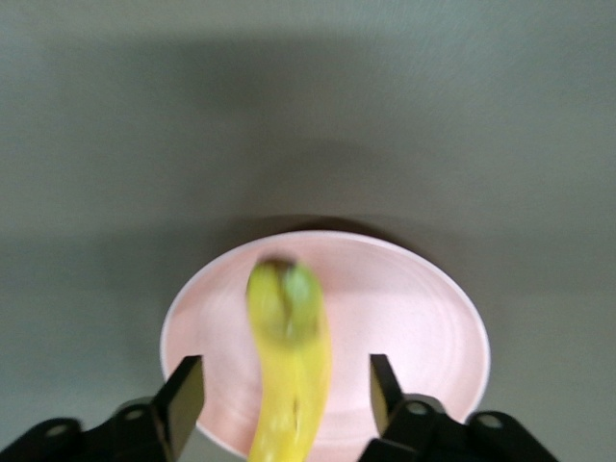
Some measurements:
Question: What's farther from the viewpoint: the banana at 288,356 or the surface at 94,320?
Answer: The surface at 94,320.

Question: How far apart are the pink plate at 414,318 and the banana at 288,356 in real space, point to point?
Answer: 8.1 cm.

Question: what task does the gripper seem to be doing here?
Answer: It seems to be picking up a banana from a plate or placing it there.

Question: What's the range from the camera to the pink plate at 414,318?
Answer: 22.7 cm.

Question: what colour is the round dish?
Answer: Light pink

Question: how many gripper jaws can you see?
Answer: There are two gripper jaws in view.

